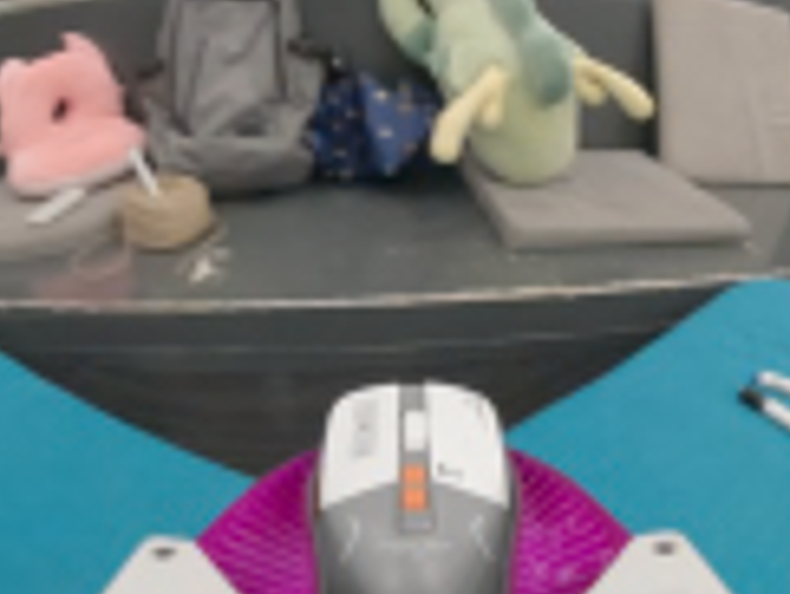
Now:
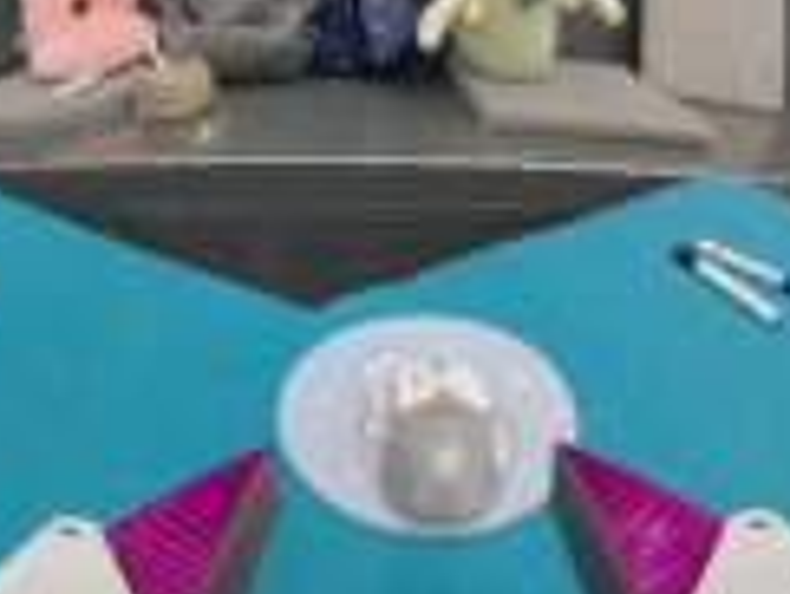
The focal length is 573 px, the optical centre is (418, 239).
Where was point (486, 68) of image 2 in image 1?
[504, 173]
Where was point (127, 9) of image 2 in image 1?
[111, 114]
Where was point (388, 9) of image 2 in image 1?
[395, 112]
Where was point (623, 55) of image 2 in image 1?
[639, 140]
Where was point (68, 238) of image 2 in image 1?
[59, 412]
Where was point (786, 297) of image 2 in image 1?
out of view
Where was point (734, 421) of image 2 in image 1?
out of view
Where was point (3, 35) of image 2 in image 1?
out of view
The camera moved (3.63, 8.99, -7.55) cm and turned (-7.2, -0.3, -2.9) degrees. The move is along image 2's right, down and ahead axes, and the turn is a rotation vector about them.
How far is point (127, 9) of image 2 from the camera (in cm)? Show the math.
In image 1: (111, 114)
Lens distortion: too large to triangulate
Depth by eye ≈ 107.4 cm
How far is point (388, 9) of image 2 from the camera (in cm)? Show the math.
In image 1: (395, 112)
Lens distortion: too large to triangulate
Depth by eye ≈ 104.0 cm
